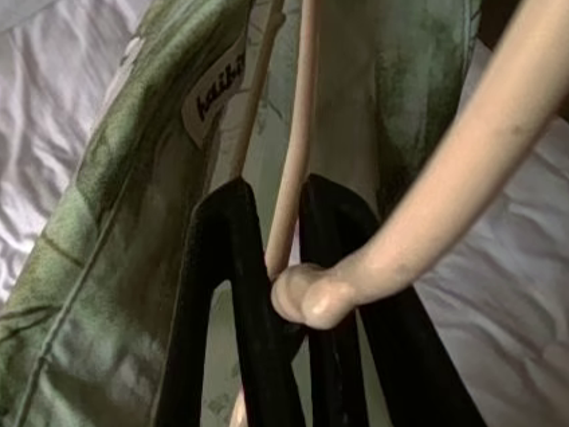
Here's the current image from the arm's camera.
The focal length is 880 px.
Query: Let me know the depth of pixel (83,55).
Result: 108 cm.
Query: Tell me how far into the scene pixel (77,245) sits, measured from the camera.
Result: 15 cm.
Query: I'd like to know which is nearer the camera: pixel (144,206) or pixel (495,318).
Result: Pixel (144,206).
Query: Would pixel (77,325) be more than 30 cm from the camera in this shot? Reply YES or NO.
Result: NO.
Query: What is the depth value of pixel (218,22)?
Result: 16 cm.
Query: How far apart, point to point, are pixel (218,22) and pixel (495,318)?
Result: 77 cm.
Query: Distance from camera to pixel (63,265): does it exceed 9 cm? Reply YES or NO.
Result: YES.
